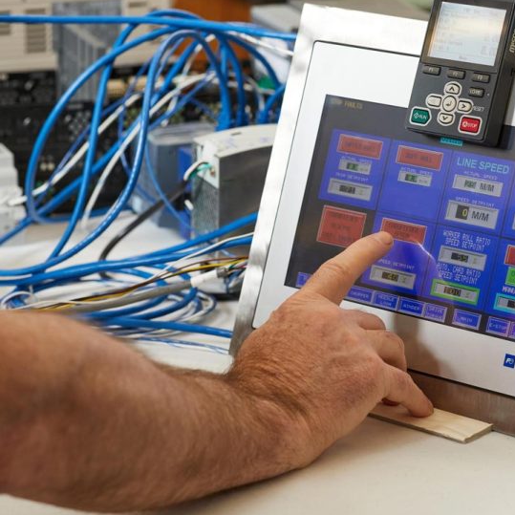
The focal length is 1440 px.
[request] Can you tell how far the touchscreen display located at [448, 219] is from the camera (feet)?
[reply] Roughly 4.0 feet.
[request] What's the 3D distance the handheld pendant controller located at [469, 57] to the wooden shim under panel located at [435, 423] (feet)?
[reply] Roughly 1.0 feet.
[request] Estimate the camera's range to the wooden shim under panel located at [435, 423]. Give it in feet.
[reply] Roughly 4.0 feet.
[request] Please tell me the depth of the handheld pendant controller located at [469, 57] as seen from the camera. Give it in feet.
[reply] Roughly 4.0 feet.
